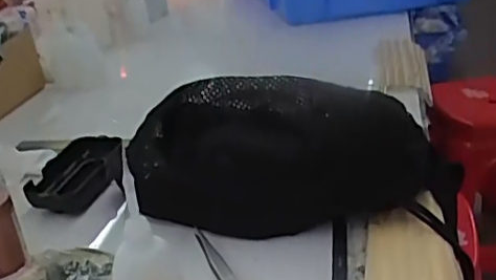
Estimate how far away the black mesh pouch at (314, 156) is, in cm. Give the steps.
Endpoints: (129, 165), (463, 167)
Actual size ≈ 26.6 cm
Apparent size = √((463 - 129)² + (167 - 165)²) = 334 px
Focal length ≈ 600 px
Depth = focal length × actual size / apparent size = 600 × 26.6 / 334 = 47.8 cm
